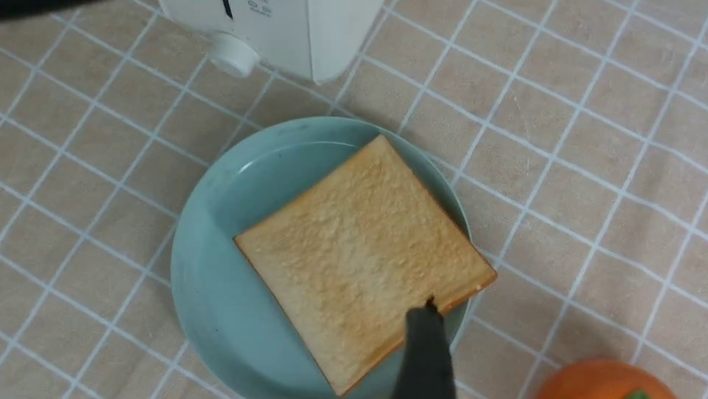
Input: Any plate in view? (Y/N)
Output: Y
